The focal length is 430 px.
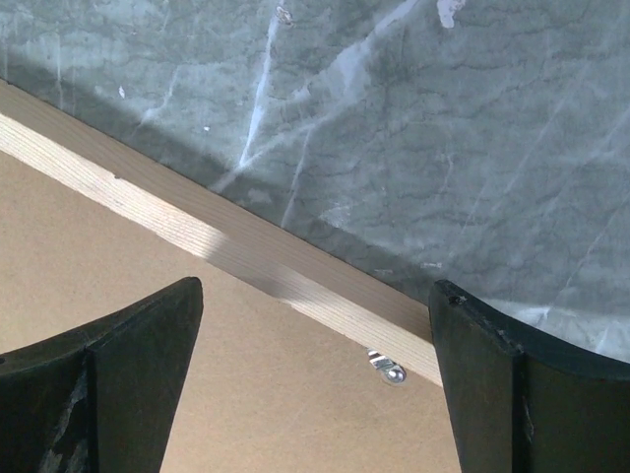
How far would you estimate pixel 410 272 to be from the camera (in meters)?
0.155

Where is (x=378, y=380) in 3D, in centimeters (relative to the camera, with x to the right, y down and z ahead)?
(2.5, 5.7, 16.9)

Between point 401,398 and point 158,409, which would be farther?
point 401,398

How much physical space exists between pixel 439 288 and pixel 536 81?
0.220ft

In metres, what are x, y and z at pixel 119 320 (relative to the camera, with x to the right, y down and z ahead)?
(-0.046, 0.020, 0.103)

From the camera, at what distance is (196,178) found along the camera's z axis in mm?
163

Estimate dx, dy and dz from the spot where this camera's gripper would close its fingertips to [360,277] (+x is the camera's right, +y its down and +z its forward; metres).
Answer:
(0.017, -0.003, 0.007)

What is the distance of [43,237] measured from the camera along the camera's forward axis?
19.0 cm

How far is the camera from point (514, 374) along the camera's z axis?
0.257 ft

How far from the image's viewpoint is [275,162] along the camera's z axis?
151mm

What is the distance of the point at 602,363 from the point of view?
7.3 centimetres

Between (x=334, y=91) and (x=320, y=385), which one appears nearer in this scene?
(x=334, y=91)

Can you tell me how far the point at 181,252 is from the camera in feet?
0.562

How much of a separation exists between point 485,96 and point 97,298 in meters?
0.178

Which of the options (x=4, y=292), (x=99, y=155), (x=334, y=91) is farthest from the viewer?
(x=4, y=292)

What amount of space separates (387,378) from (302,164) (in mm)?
89

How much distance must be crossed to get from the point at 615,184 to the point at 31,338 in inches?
10.41

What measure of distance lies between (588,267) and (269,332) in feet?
0.388

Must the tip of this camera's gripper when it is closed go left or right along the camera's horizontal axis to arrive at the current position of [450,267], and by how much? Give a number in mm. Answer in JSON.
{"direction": "right", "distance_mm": 48}

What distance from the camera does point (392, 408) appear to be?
0.173 meters

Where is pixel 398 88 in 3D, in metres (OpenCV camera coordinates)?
(0.026, -0.046, 0.130)

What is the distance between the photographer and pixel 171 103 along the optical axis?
0.153 m

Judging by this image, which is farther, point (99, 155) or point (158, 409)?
point (99, 155)

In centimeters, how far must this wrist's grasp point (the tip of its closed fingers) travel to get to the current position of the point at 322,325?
2.3

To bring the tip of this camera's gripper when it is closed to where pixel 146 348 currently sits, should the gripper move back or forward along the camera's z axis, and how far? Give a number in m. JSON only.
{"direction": "back", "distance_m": 0.044}

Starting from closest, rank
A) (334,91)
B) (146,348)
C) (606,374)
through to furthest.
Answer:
1. (606,374)
2. (146,348)
3. (334,91)

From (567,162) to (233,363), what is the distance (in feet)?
0.487
